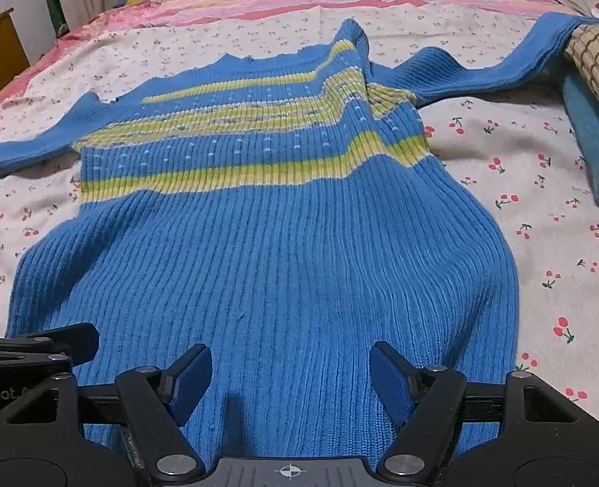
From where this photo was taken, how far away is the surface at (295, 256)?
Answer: About 22.8 centimetres from the camera.
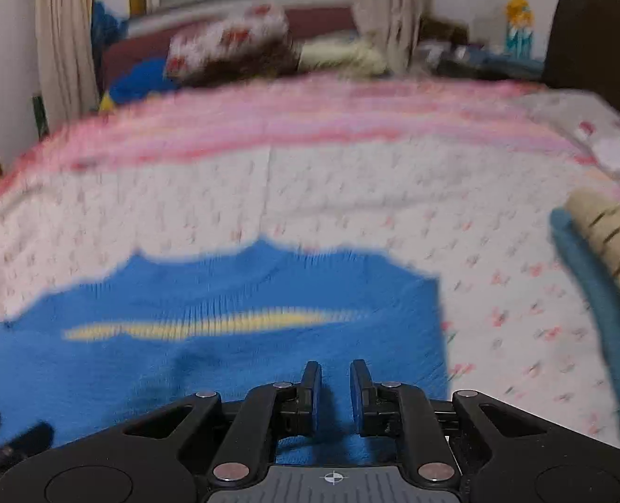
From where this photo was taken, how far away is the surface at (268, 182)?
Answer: About 43.7 centimetres from the camera.
